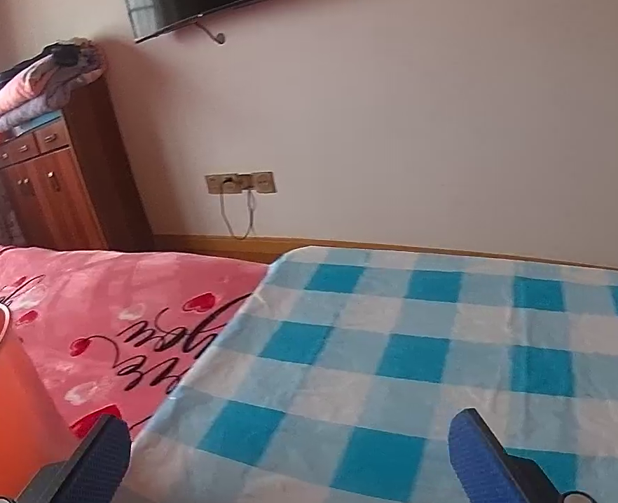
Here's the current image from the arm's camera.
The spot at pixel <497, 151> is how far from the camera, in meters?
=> 1.294 meters
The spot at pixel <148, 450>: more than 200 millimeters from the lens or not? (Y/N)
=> Y
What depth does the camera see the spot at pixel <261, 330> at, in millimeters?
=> 429 millimeters
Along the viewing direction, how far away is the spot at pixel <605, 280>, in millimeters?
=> 394 millimeters
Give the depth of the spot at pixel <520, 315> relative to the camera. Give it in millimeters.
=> 376 millimeters
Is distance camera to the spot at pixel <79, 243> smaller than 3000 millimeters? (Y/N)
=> Y
